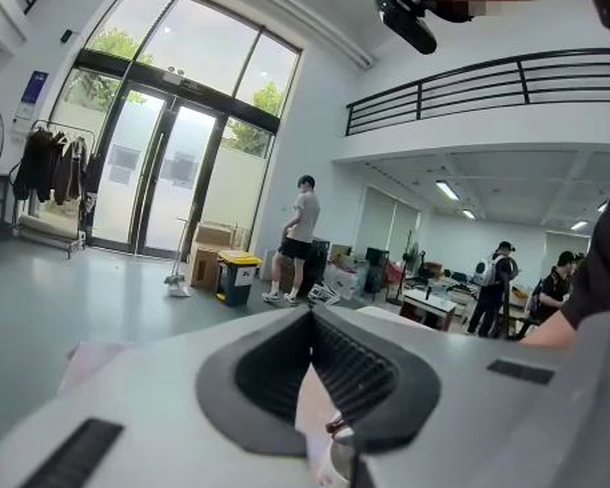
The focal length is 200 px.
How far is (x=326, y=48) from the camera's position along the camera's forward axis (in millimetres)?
2907

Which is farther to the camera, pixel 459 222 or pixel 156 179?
pixel 459 222

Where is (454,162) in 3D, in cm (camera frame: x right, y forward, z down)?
(236.6, 254.7, -120.3)

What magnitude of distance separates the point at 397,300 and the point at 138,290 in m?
4.391

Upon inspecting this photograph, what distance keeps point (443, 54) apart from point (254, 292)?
4615 mm

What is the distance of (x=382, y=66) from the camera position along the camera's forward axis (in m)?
2.910

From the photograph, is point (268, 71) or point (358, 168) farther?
point (358, 168)

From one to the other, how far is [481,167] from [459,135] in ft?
4.290

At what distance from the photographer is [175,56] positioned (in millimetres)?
1911

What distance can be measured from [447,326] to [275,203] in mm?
2988

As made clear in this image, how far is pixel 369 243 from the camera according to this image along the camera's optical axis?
4.999 meters

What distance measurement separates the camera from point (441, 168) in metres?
3.162

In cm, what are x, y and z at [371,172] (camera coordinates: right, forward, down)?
(157.4, 436.1, -163.8)

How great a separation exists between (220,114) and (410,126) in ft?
9.453

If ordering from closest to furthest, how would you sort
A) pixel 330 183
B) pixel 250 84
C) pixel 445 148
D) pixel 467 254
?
pixel 445 148
pixel 250 84
pixel 330 183
pixel 467 254

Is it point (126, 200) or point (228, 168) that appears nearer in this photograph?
point (126, 200)

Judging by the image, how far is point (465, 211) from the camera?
4.695m

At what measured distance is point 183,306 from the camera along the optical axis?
1.829m

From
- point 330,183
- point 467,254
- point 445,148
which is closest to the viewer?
point 445,148

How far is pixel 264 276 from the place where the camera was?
327.7cm

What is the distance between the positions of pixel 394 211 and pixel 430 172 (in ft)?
6.401

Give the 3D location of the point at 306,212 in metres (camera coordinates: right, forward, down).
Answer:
(0.017, 2.592, -0.405)

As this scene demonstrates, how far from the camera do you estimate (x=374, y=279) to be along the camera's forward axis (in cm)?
447.4
